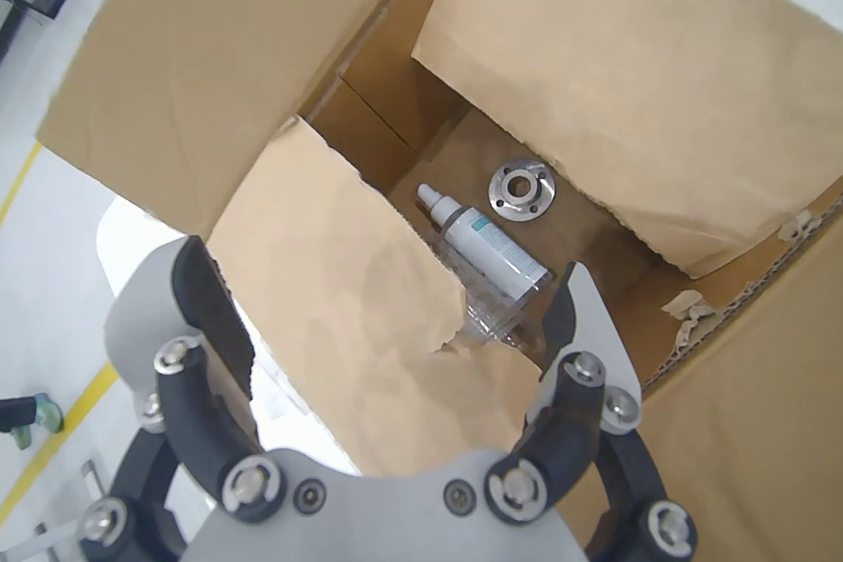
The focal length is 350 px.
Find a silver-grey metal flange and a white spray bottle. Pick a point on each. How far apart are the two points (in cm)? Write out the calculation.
Silver-grey metal flange: at (520, 188), depth ≈ 32.1 cm
White spray bottle: at (477, 235), depth ≈ 29.9 cm
Difference across the image ≈ 6.2 cm
Depth difference = 32.1 − 29.9 = 2.2 cm
Total distance = √(difference across the image² + depth difference²) = √(6.2² + 2.2²) = 6.6 cm
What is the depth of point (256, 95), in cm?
22.0
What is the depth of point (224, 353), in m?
0.09
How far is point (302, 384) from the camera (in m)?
0.21
